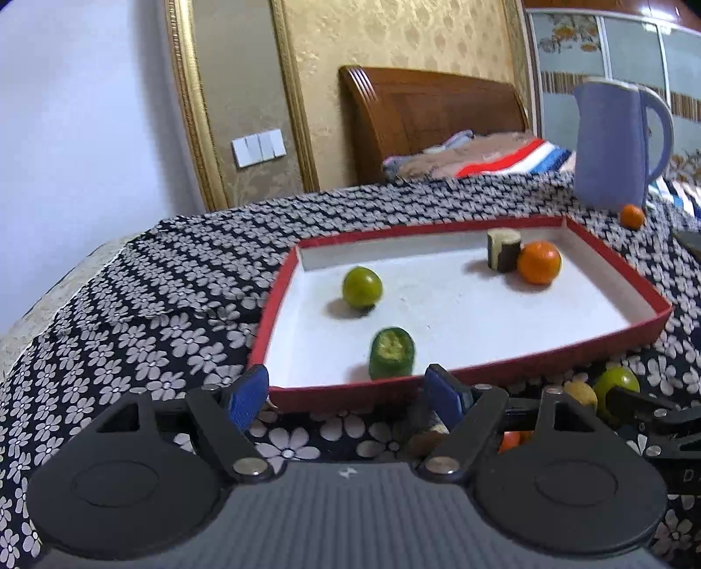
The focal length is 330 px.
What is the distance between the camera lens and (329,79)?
3.481 ft

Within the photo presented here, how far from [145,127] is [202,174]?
9.95 inches

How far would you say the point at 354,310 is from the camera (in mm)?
282

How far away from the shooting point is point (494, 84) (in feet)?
5.764

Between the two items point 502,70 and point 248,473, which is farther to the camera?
point 502,70

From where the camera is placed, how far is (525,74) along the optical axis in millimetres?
2068

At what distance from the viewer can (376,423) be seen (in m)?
0.188

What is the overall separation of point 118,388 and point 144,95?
913 millimetres

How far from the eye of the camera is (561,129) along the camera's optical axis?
254.2cm

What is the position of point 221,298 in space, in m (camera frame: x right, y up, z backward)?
(-0.135, -0.008, -0.336)

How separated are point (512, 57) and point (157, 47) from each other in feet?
8.551

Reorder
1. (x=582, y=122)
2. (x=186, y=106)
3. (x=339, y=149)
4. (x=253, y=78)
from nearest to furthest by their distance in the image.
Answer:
(x=582, y=122) < (x=186, y=106) < (x=253, y=78) < (x=339, y=149)

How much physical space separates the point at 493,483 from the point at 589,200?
23.01 inches

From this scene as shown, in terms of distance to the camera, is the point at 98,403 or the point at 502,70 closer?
the point at 98,403

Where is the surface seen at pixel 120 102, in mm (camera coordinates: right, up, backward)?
(-662, 552, -666)

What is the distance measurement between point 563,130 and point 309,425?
3.670m

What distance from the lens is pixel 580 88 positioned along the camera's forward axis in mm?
378

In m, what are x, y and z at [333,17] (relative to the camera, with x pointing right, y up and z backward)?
(-0.053, 1.085, -0.964)

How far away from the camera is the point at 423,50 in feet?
4.339

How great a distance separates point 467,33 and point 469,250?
6.864 feet

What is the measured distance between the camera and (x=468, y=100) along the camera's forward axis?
153.3 centimetres

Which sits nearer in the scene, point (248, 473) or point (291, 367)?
point (248, 473)

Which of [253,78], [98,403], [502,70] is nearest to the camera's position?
[98,403]
